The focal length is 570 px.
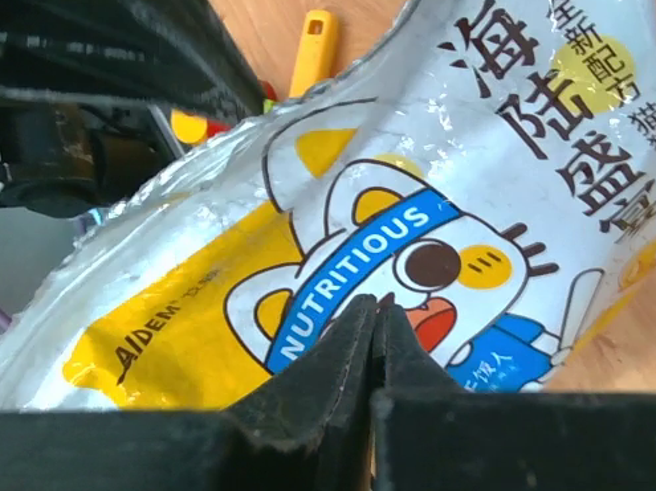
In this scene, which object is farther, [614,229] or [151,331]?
[151,331]

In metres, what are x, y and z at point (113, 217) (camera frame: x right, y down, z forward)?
(-0.075, -0.010, 0.212)

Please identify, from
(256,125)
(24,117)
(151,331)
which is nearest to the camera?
(256,125)

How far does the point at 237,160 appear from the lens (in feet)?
0.633

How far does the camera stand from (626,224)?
19.1 cm

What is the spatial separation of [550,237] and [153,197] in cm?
14.1

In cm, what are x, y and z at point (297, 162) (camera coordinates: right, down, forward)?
(-0.9, -2.8, 19.1)

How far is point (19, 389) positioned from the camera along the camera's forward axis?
207mm

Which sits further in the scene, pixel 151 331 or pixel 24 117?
pixel 24 117

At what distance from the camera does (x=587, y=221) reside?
190 millimetres

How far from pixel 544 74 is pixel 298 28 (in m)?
0.320

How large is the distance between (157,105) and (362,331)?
0.368ft

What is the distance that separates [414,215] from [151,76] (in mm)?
97

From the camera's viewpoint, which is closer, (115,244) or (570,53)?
(570,53)

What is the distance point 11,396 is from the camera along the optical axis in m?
0.206

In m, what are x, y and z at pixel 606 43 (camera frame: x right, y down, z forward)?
(0.081, -0.060, 0.157)

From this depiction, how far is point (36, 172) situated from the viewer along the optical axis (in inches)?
15.89

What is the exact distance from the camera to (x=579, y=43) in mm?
160

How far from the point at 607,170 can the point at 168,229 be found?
0.489ft

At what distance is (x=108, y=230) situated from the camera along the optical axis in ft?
0.687

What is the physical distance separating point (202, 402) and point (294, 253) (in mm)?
67

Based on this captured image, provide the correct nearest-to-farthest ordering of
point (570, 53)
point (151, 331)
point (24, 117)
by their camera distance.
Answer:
point (570, 53) < point (151, 331) < point (24, 117)

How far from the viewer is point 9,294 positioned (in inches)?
25.47
